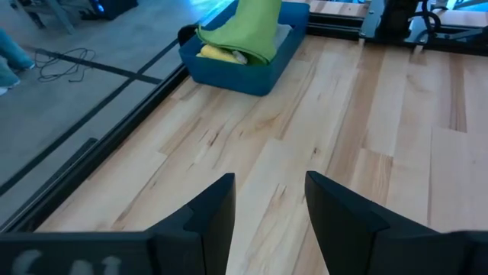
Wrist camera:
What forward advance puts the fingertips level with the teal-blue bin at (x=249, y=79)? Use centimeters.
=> That'd be 34.3 centimetres.
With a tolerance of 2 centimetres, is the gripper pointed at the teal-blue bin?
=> yes
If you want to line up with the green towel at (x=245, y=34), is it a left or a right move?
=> Left, judging by the image.
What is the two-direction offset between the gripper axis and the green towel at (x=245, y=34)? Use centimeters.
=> Move 1.3 centimetres left and 8.0 centimetres up.
